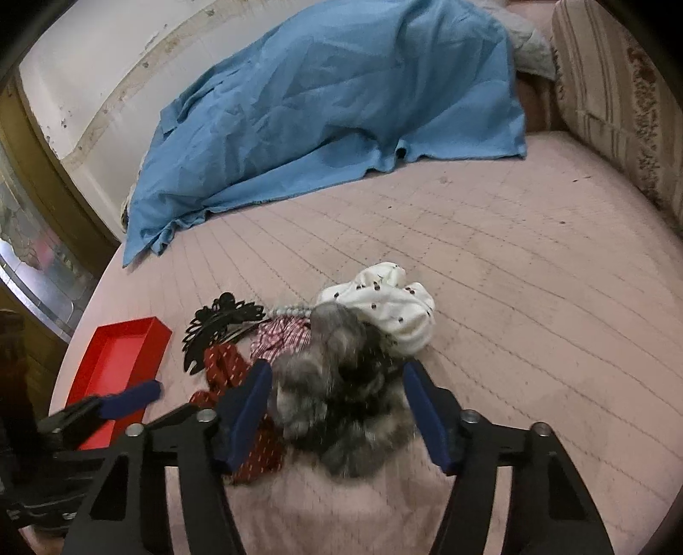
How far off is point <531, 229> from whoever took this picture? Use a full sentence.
The picture puts point <531, 229> at a depth of 211 millimeters.
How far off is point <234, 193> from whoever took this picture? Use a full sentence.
The picture puts point <234, 193> at a depth of 483 millimeters.
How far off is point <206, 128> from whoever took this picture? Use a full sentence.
The picture puts point <206, 128> at a depth of 439 millimeters.
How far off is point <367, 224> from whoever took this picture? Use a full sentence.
The picture puts point <367, 224> at a depth of 302 millimeters.
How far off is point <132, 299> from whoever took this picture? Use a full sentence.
The picture puts point <132, 299> at a depth of 423 millimeters.
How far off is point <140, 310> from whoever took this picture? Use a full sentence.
The picture puts point <140, 310> at a depth of 383 millimeters.
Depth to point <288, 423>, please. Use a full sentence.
Point <288, 423> is at a depth of 136 millimeters.
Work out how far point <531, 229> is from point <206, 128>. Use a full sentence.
The distance separating point <531, 229> and point <206, 128> is roughly 617 millimeters.
